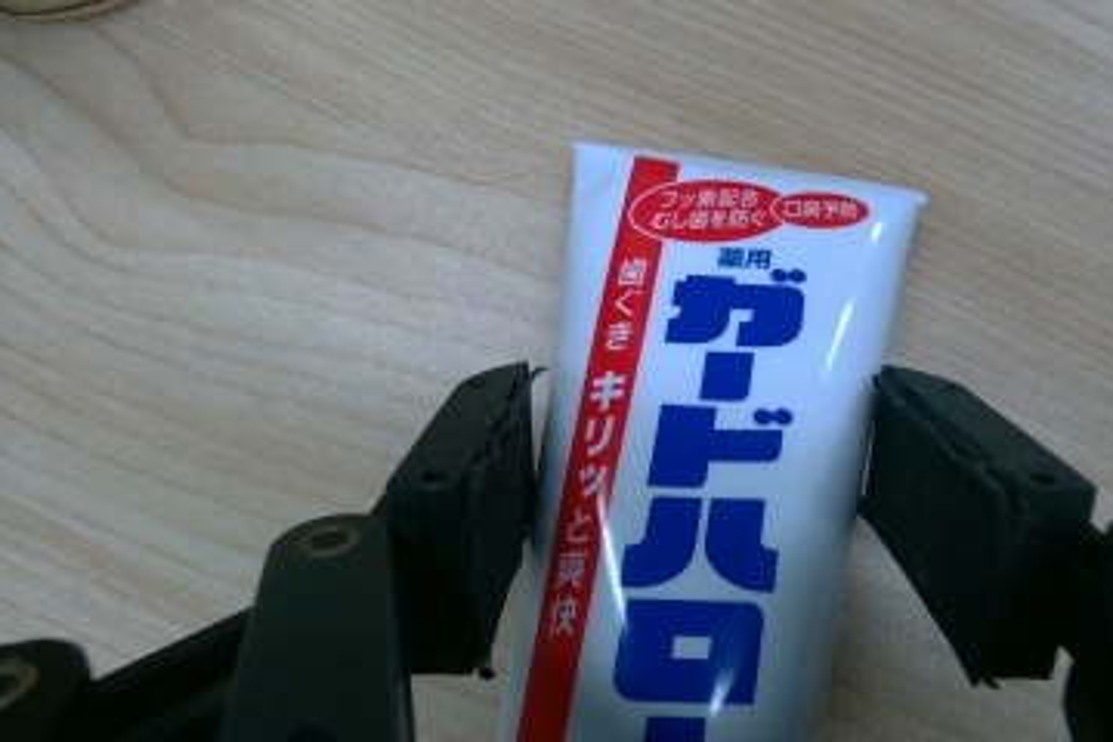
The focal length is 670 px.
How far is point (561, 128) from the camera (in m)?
0.128
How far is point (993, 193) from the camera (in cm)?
12.6
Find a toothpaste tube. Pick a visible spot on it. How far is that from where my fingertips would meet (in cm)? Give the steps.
Where the fingertips would meet: at (698, 409), depth: about 11.2 cm
Toothpaste tube: at (740, 258), depth: about 10.3 cm
Forward = object depth - fingertip depth = 10.3 - 11.2 = -0.9 cm
Right of the fingertips: about 0.6 cm
Down from the fingertips: about -2.4 cm
Distance = sqrt(forward^2 + right^2 + down^2) = sqrt((-0.9)^2 + 0.6^2 + (-2.4)^2) = 2.6 cm
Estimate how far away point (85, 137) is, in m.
0.128
